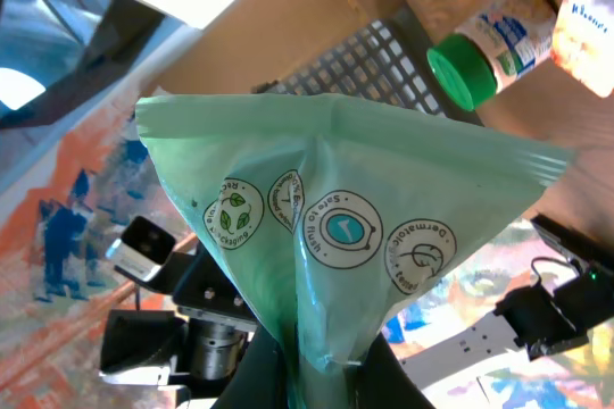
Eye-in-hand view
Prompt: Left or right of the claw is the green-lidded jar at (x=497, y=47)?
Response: right

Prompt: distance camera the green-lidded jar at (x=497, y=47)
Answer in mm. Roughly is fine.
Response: 287

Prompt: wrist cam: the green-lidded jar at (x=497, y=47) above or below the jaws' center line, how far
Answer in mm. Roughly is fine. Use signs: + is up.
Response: 63

